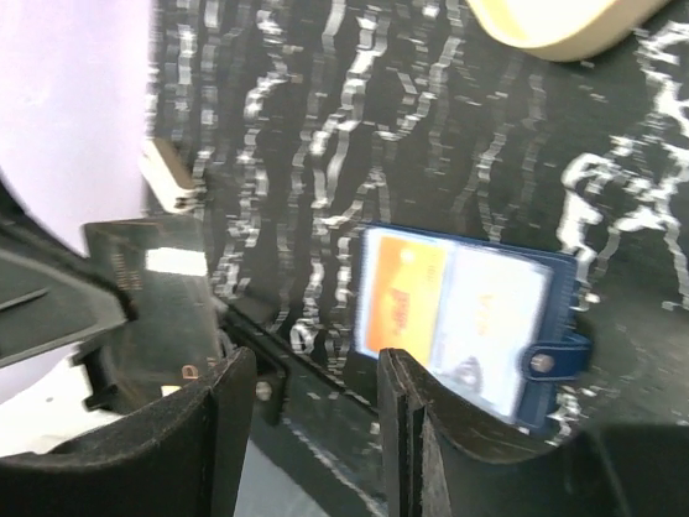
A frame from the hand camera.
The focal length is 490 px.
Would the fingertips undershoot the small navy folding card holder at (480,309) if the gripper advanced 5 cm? Yes
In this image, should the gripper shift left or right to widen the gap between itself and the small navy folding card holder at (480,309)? Left
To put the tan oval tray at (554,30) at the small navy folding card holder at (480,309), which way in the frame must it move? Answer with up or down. Down
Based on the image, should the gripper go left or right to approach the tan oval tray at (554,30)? Right
